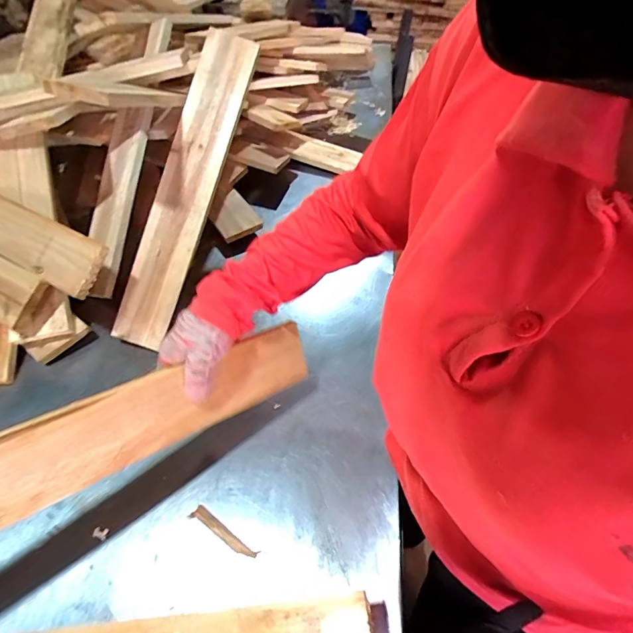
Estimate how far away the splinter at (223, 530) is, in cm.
43.5
